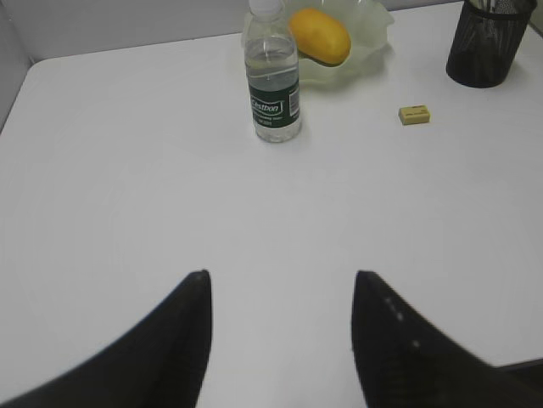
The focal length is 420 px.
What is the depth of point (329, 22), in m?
0.591
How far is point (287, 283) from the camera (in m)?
0.385
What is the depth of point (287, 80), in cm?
45.4
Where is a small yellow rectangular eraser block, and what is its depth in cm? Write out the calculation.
Position in the image: (411, 115)
Opposite edges: (400, 116), (429, 113)
Apparent size = √((429 - 400)² + (116 - 113)²) = 29 px
Physical size ≈ 3.5 cm
Distance from the camera = focal length · physical size / apparent size = 420 · 3.5 / 29 = 50.7 cm
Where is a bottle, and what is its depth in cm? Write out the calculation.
Position in the image: (270, 44)
Opposite edges: (246, 72), (298, 68)
Apparent size = √((298 - 246)² + (72 - 68)²) = 52 px
Physical size ≈ 5.6 cm
Distance from the camera = focal length · physical size / apparent size = 420 · 5.6 / 52 = 45.2 cm
